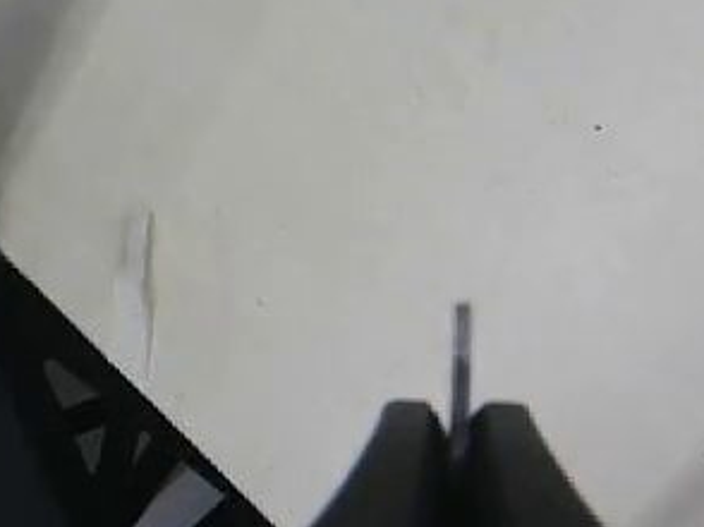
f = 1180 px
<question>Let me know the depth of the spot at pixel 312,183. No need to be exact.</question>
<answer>About 38 cm.</answer>
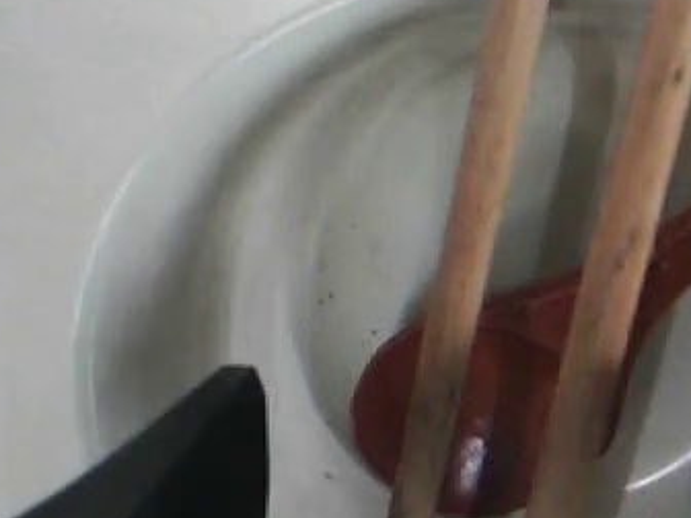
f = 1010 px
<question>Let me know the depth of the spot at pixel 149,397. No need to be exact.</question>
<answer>About 15 cm.</answer>
